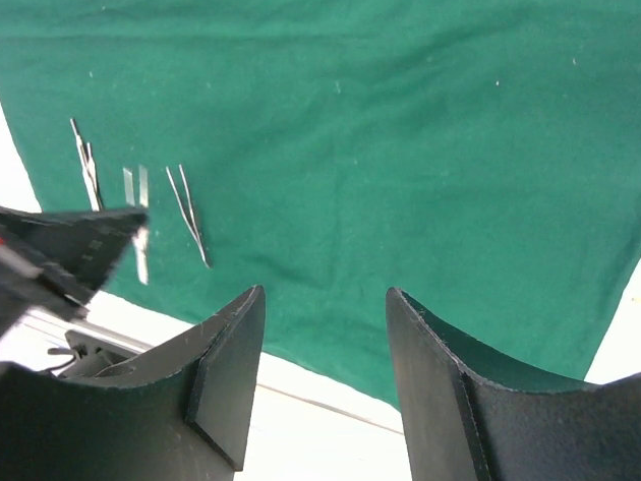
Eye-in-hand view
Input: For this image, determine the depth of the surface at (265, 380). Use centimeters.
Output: 43.3cm.
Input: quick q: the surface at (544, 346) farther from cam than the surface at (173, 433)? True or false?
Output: True.
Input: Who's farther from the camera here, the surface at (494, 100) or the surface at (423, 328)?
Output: The surface at (494, 100).
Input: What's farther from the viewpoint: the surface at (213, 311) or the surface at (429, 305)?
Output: The surface at (213, 311).
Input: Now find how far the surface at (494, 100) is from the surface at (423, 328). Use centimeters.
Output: 16.7cm.
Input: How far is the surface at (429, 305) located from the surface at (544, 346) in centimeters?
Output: 7.9cm.
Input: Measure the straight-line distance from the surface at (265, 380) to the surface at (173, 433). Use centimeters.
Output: 39.2cm.
